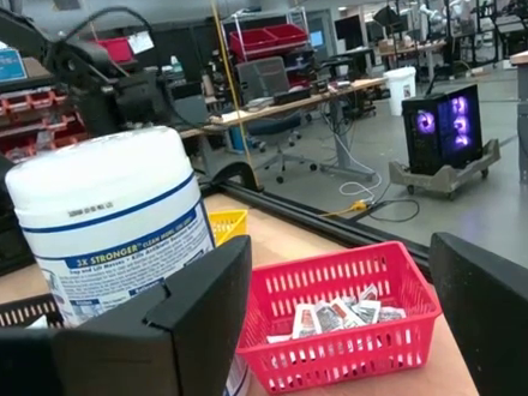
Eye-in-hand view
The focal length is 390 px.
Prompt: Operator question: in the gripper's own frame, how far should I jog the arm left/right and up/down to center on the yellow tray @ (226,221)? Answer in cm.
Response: 11.4 cm to the left / 18.3 cm down

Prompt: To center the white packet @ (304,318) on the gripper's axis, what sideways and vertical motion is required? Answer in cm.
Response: 0.8 cm to the left / 17.3 cm down

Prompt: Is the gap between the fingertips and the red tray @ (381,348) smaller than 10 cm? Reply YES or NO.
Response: NO

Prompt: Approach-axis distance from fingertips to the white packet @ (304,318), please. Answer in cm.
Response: 17.7 cm

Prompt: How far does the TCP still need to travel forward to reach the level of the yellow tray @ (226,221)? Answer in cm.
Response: 38.6 cm

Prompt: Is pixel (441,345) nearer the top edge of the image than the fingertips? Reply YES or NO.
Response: NO

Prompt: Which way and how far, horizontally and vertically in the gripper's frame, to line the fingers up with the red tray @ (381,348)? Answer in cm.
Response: 4.8 cm to the right / 15.6 cm down

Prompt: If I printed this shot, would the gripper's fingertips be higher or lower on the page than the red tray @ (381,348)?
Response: higher

